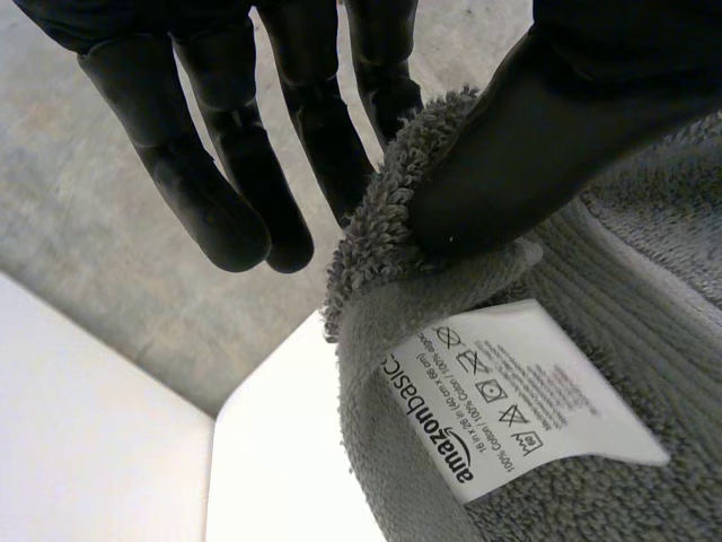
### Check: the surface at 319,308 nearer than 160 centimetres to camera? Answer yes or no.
yes

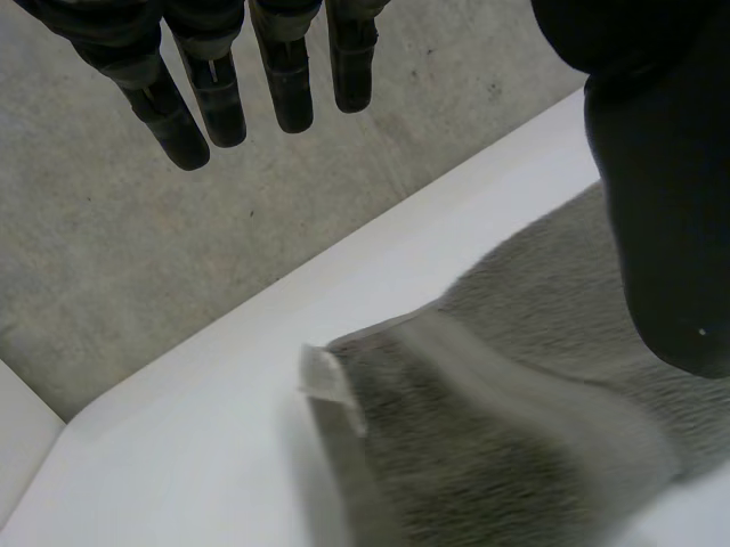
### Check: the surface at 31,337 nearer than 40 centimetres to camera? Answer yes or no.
no

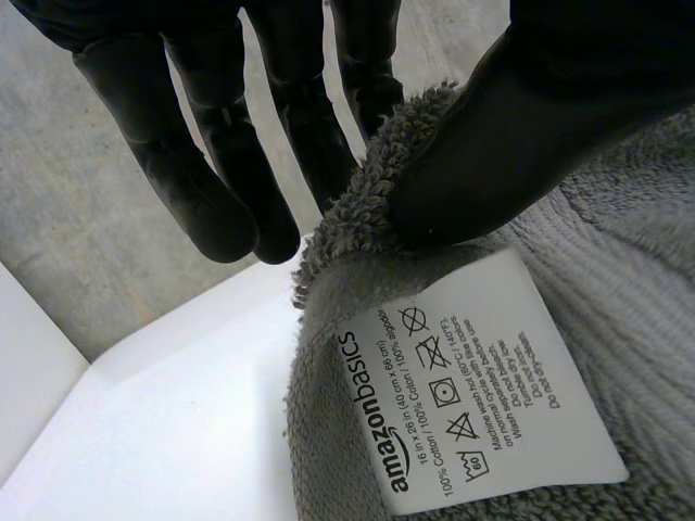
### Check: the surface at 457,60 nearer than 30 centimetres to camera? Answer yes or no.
no

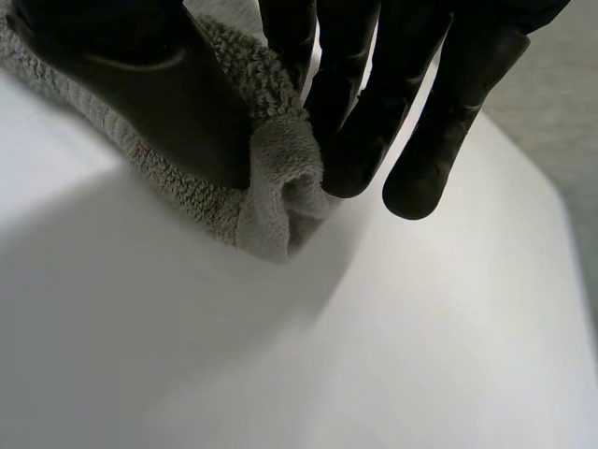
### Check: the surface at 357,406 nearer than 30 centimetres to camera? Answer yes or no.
yes

